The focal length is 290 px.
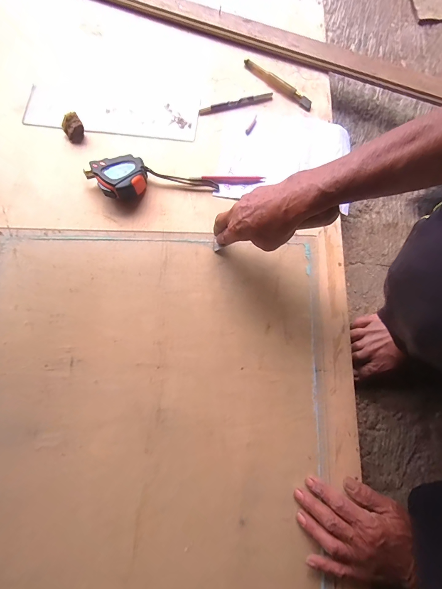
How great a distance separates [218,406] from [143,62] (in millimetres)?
655

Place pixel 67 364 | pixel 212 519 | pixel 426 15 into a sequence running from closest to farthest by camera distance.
1. pixel 212 519
2. pixel 67 364
3. pixel 426 15

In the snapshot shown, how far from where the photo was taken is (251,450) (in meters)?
0.424

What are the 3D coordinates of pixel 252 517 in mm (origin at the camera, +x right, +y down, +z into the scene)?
(44, 307, 405)

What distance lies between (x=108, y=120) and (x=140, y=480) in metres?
0.607

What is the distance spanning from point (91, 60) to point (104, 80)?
0.067 meters

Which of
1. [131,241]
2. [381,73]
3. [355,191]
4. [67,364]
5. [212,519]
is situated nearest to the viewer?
[355,191]

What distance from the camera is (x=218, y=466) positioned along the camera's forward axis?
42.1cm

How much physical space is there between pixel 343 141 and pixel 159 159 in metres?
0.339

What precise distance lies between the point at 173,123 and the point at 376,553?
2.331 ft

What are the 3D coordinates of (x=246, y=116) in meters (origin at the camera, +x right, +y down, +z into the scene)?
(0.047, -0.334, 0.551)

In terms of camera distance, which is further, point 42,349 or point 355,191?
point 42,349

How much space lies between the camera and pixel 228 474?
419 millimetres

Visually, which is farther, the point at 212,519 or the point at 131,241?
the point at 131,241

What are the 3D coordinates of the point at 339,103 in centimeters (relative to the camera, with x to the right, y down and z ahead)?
(24.7, -39.9, 61.5)

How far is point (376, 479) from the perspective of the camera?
463 millimetres

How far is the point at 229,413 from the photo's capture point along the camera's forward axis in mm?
437

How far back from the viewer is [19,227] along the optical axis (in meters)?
0.503

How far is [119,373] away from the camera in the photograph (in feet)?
1.475

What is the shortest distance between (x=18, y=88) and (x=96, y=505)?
734mm

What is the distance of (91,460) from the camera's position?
418mm

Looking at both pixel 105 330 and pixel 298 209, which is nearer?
pixel 298 209

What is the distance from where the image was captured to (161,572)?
1.288 ft
